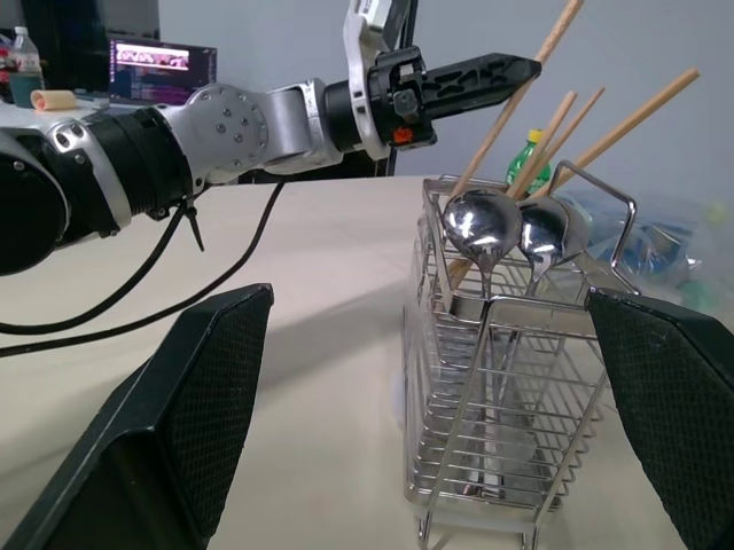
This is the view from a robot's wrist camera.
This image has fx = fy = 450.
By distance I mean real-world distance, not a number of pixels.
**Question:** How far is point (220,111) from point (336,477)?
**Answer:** Roughly 22.8 cm.

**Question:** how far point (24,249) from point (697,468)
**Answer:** Roughly 24.3 cm.

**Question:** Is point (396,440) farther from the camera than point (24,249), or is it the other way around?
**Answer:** Point (396,440).

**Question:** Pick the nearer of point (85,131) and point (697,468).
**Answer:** Point (697,468).

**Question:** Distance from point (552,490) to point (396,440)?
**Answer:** Roughly 10.1 cm.

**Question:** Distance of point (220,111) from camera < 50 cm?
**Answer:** Yes.

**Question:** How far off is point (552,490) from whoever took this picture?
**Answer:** Roughly 23.2 cm.

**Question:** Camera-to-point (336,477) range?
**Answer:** Roughly 26.7 cm.

